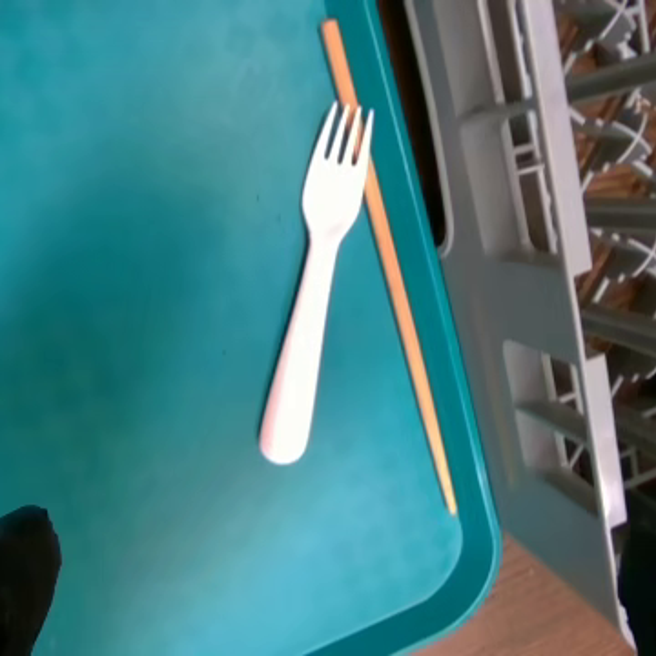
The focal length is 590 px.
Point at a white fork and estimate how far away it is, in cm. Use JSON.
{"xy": [336, 174], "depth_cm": 25.3}
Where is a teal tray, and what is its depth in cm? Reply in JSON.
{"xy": [33, 155], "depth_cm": 23.0}
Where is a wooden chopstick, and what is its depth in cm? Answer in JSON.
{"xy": [332, 39], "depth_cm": 24.3}
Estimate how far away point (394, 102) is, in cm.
24.5
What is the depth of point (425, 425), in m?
0.293
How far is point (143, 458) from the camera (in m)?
0.265
